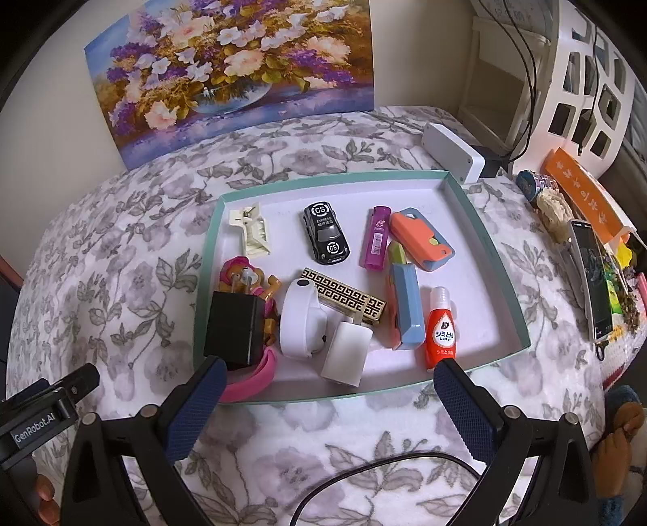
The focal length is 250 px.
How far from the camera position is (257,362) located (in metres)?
0.17

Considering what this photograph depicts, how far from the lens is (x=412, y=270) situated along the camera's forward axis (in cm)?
18.4

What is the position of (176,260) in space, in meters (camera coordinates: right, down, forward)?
(-0.183, -0.030, 0.259)

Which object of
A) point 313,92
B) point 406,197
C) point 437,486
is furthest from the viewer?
point 313,92

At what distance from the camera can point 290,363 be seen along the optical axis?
0.20m

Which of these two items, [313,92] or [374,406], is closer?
[374,406]

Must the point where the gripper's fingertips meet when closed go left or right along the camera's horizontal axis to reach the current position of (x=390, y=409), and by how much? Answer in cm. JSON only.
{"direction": "right", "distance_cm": 4.9}

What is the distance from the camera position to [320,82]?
1.138 feet

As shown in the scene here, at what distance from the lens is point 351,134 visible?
0.36 metres

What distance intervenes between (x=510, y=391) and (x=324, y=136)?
16.31 inches

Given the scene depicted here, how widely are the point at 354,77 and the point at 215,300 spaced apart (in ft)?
1.48

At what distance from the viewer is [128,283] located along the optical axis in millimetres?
250

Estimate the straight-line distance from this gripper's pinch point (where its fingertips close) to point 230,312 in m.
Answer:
0.08

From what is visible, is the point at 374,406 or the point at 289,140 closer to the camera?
the point at 374,406

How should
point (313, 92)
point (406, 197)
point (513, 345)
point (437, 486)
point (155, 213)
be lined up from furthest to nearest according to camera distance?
1. point (313, 92)
2. point (155, 213)
3. point (406, 197)
4. point (513, 345)
5. point (437, 486)

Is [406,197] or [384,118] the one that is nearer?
[406,197]

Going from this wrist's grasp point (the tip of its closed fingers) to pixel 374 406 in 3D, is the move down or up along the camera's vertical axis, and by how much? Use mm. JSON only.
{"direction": "down", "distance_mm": 59}

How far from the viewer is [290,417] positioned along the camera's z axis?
177mm

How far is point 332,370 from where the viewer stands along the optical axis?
15.5cm

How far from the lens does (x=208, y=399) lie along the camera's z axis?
0.278 feet

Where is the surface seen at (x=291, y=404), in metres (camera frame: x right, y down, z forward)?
(-0.029, 0.096, 0.182)

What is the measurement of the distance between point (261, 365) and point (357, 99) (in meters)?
0.48

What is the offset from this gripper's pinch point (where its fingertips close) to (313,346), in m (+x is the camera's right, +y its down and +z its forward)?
(-0.012, 0.010, 0.055)

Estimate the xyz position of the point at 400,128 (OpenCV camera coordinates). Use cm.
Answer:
(12.9, -27.6, 36.4)

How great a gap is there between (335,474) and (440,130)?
42.8 cm

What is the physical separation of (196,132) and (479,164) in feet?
1.67
